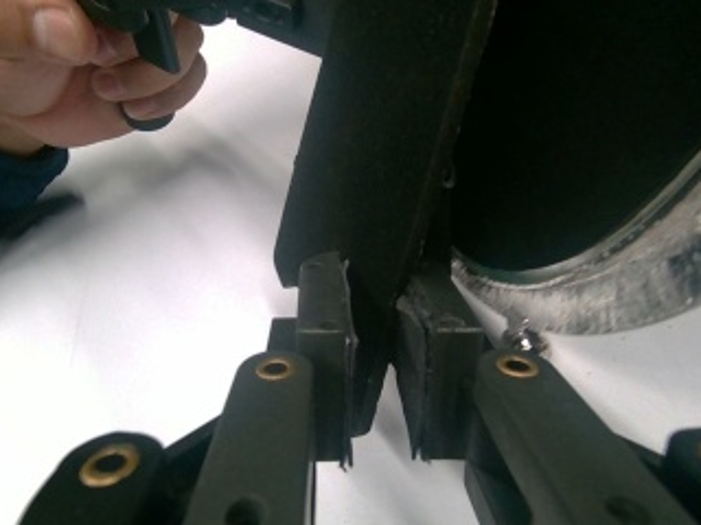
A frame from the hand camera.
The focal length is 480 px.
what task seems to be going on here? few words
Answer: Gripping a flat black part
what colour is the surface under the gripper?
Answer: The surface is white.
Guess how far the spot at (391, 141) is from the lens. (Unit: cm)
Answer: 9.1
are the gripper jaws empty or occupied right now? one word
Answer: Occupied
